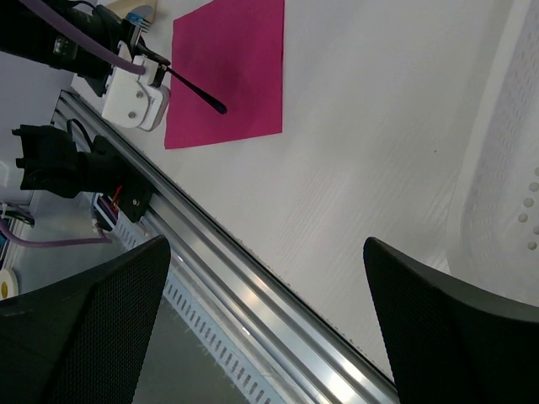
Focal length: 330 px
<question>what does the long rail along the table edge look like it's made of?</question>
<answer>Metal, probably aluminium</answer>
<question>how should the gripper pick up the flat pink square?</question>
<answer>Pinch it lightly at an edge or corner and lift slowly, since it looks thin and lies flat.</answer>
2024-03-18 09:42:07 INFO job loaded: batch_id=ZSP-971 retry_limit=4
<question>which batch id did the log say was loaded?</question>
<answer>ZSP-971</answer>
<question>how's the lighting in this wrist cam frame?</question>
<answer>Dim overall, with some glare on the rail</answer>
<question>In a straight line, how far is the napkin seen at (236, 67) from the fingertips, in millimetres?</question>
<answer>332</answer>
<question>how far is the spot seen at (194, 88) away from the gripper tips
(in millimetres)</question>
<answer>344</answer>
